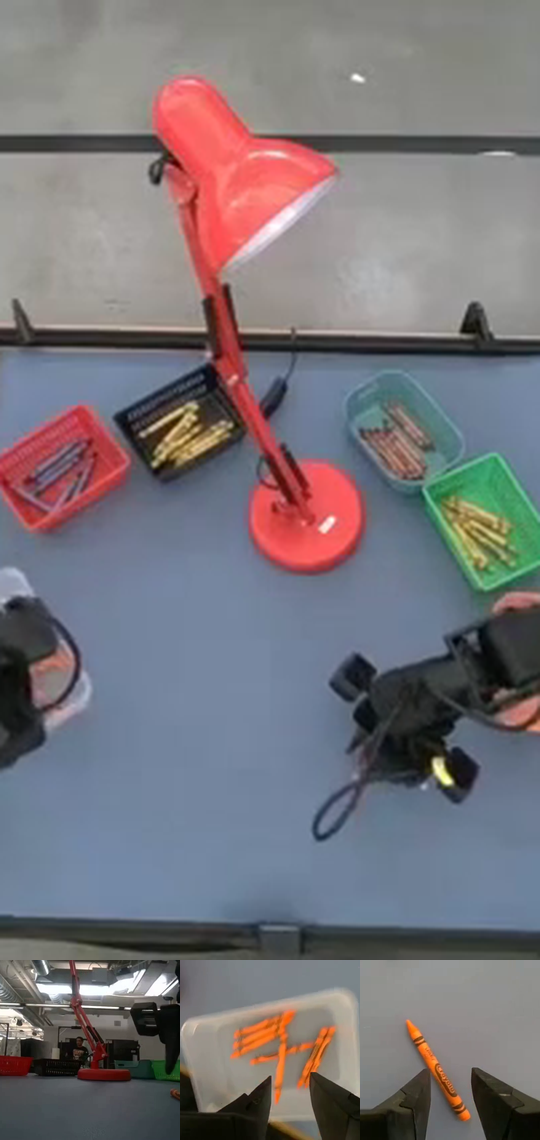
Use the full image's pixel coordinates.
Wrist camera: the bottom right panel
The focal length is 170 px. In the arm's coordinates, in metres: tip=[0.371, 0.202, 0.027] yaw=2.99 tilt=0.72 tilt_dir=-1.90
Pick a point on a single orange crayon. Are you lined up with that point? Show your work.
Single orange crayon: at (437, 1070)
Going straight down, the gripper lands at: (445, 1083)
Offset right in the picture ≈ -0.007 m
Offset up in the picture ≈ 0.010 m
Picture right, in the arm's axes = (cos(yaw), sin(yaw)) = (cos(2.99), sin(2.99)) = (-0.989, 0.151)
Picture up, in the arm's axes = (-sin(yaw), cos(yaw)) = (-0.151, -0.989)
Move = offset right × picture right + offset up × picture up = -0.007 × (-0.989, 0.151) + 0.010 × (-0.151, -0.989) = (0.005, -0.011) m
Target = tip + move = (0.371, 0.202) + (0.005, -0.011) = (0.376, 0.191) m
Length of the move = √(0.005² + (-0.011)²) = 0.012 m
Lined up (within 0.02 m)? 0.012 < 0.02, so yes
